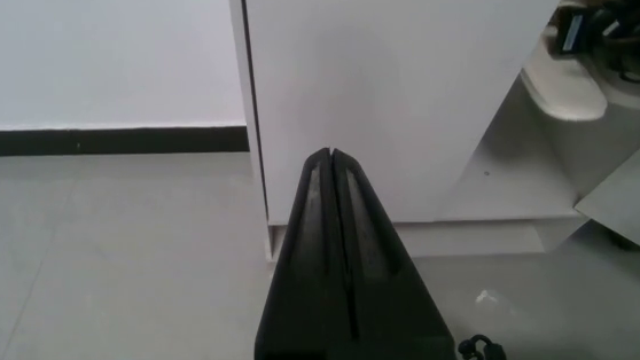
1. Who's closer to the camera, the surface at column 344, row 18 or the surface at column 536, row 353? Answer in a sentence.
It's the surface at column 344, row 18.
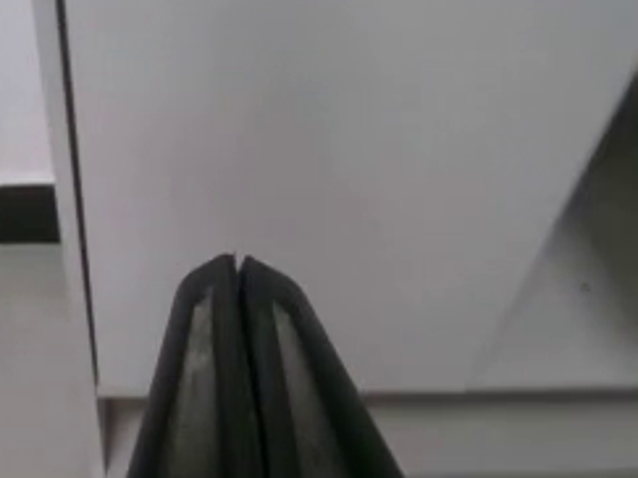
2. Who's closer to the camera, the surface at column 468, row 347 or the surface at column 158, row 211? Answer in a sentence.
It's the surface at column 158, row 211.
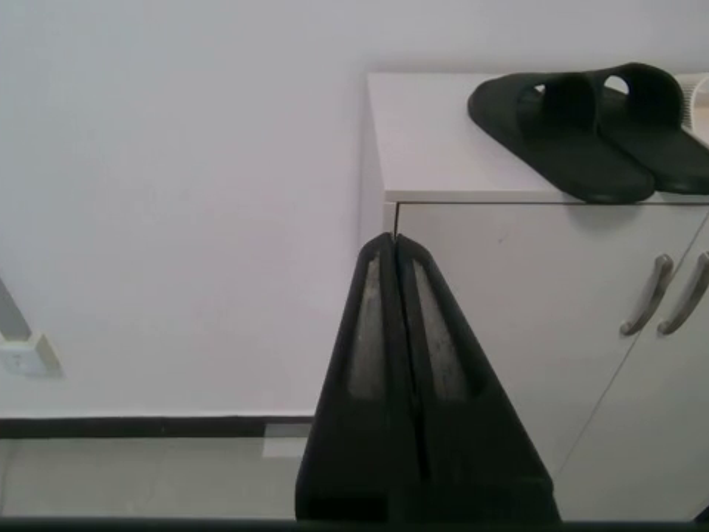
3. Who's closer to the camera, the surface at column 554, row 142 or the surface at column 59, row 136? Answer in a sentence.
It's the surface at column 554, row 142.
